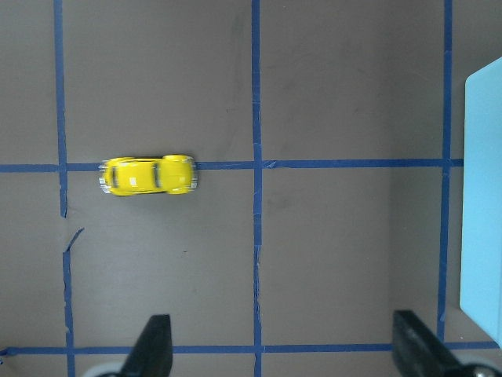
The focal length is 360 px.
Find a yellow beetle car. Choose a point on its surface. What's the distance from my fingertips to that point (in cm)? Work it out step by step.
Where the fingertips would meet: at (280, 322), depth ≈ 16.0 cm
Yellow beetle car: at (171, 174), depth ≈ 43.1 cm
Forward = object depth − fingertip depth = 43.1 − 16.0 = 27.1 cm
Right of the fingertips ≈ -11.1 cm
Down from the fingertips ≈ -7.3 cm
Total distance = √(forward² + right² + down²) = √(27.1² + (-11.1)² + (-7.3)²) = 30.2 cm
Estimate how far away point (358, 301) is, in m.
0.469
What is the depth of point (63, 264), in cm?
46.6
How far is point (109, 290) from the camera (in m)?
0.469
